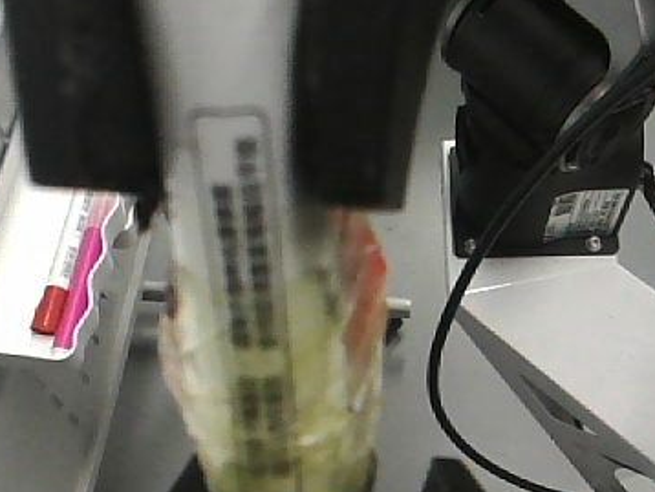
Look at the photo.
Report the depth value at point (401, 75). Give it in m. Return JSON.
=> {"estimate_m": 0.067}
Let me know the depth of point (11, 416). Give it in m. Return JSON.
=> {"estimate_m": 0.672}
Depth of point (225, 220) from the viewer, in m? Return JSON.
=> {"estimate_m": 0.070}
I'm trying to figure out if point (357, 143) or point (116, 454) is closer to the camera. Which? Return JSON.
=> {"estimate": "point (357, 143)"}
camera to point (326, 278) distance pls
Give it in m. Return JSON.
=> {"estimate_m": 0.079}
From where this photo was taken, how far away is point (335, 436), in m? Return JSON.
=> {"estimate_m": 0.087}
